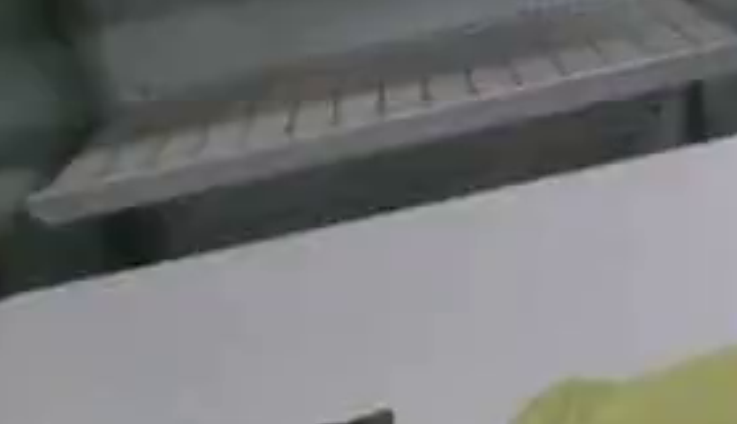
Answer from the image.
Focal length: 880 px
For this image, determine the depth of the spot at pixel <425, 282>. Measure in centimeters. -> roughly 51.2 cm
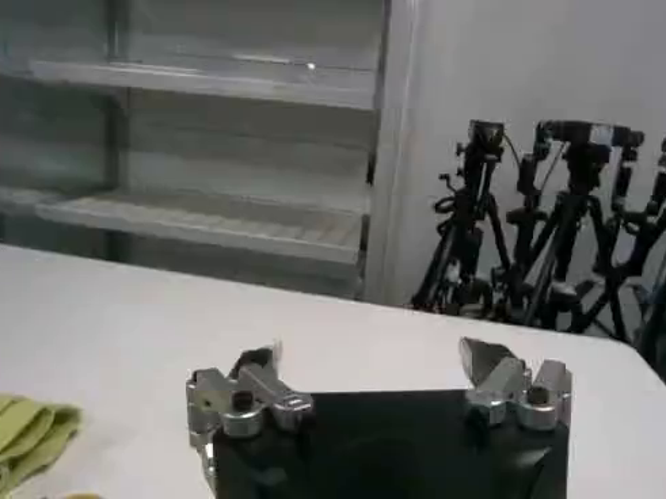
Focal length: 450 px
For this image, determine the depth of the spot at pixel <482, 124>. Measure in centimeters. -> roughly 99.4 cm
